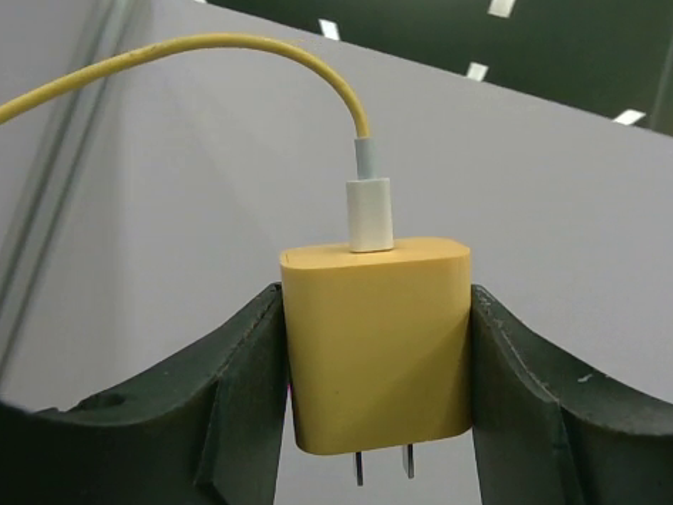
Point (464, 29) sits 2.44 metres from the camera.
Point (2, 64) sits 0.47 metres from the camera.
Point (438, 317) sits 0.12 metres from the camera.
